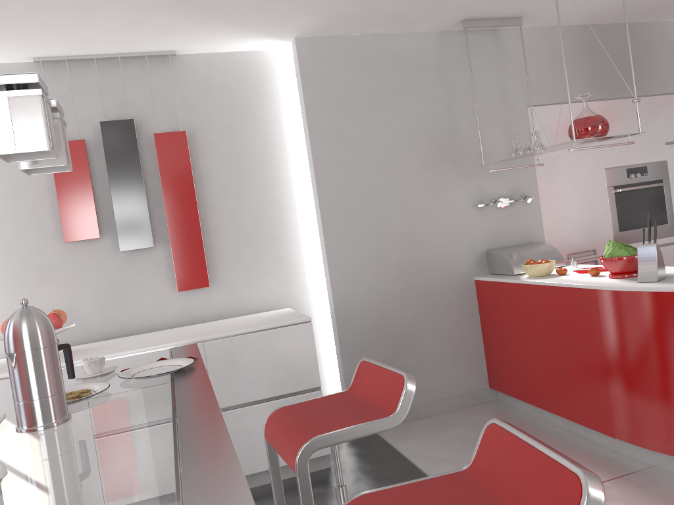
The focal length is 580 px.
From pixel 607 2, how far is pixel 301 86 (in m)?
2.15

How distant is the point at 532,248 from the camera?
401cm

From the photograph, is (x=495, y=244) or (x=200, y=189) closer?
(x=200, y=189)

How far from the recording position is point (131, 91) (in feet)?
12.0

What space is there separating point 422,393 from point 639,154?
251 centimetres

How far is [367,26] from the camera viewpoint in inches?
147

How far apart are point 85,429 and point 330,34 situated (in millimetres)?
3146

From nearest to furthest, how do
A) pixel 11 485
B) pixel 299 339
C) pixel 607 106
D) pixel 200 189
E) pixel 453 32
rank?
1. pixel 11 485
2. pixel 299 339
3. pixel 200 189
4. pixel 453 32
5. pixel 607 106

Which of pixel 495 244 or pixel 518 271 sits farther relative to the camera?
pixel 495 244

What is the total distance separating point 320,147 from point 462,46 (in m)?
1.28

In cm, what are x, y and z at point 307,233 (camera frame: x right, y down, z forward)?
(-20, -13, 397)

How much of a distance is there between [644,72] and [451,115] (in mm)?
1714

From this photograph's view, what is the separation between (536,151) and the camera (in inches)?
132

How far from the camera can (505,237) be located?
4.16 meters

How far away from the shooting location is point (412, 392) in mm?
1842

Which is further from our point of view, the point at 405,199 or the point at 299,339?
the point at 405,199

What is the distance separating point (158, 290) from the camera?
3.69 meters

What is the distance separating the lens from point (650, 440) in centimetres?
276

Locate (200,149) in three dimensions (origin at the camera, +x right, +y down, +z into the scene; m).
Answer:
(-0.88, -0.67, 3.77)

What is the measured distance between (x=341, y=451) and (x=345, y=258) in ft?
3.96

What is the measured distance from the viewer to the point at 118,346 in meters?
3.19

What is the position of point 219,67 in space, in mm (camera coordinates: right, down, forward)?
(-766, -1208, 3806)

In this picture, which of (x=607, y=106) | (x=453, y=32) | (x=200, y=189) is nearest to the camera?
(x=200, y=189)
